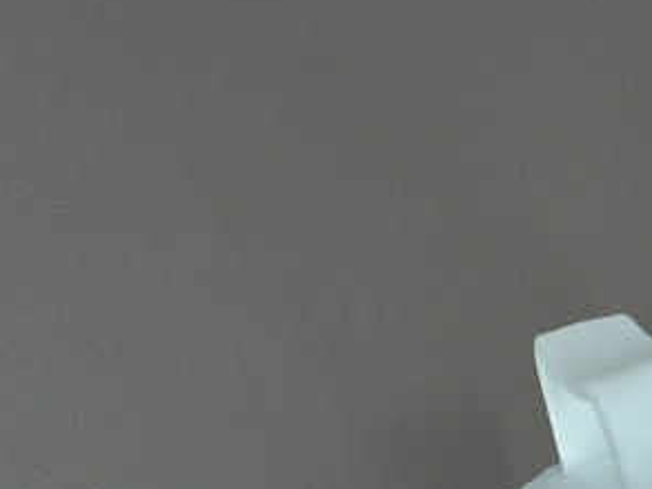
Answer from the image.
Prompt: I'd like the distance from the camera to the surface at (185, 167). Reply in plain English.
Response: Approximately 249 millimeters.

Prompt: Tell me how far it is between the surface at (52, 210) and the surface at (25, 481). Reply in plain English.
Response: Somewhere around 72 millimeters.

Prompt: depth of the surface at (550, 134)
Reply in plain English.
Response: Maybe 232 millimeters.

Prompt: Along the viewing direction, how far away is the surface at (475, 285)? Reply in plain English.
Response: It's about 242 millimeters away.

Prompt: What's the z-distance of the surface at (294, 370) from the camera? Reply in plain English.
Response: 255 millimeters.

